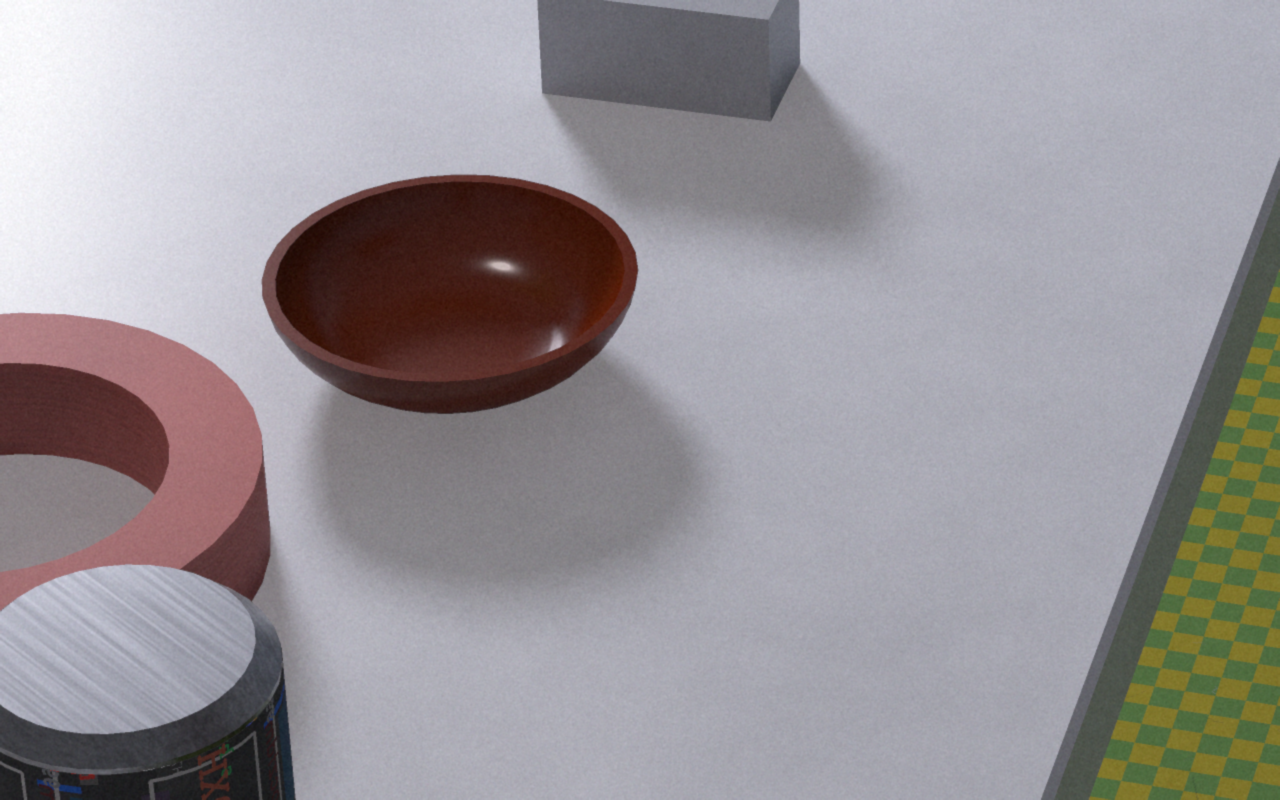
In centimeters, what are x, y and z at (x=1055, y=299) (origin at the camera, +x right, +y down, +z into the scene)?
(9.3, -2.3, 113.7)

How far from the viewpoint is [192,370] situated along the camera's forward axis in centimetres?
108.3

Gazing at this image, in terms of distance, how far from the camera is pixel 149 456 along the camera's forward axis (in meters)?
1.082

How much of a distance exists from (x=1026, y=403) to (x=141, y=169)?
0.228 meters

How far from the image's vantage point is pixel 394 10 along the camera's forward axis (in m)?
1.253

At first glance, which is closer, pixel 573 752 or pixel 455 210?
pixel 573 752

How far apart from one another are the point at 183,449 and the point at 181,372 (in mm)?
29

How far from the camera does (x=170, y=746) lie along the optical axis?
80.4 cm

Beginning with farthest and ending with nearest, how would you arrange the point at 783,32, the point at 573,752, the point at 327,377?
the point at 783,32
the point at 327,377
the point at 573,752

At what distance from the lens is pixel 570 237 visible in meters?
1.137

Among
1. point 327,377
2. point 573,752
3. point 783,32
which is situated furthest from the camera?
point 783,32

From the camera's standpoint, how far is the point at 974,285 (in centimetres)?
114.3

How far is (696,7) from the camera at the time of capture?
3.916ft

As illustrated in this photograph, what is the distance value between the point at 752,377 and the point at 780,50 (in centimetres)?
11.8

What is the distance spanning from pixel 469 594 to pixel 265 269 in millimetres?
105

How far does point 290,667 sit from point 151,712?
0.750 feet

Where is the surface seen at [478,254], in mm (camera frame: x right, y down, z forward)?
(-36, -33, 1146)

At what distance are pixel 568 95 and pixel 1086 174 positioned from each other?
128 mm

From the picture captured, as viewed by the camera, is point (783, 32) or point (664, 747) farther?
point (783, 32)

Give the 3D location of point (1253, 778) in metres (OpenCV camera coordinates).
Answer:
(0.291, 0.180, 2.412)

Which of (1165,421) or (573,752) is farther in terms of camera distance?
(1165,421)

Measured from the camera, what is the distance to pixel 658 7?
1.195 m

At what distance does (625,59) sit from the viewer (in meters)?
1.206
